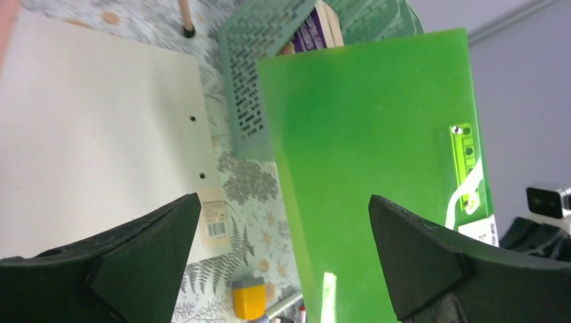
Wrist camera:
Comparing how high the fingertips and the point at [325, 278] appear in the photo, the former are higher.
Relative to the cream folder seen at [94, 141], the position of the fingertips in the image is lower.
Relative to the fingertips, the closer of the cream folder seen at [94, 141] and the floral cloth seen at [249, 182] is the cream folder.
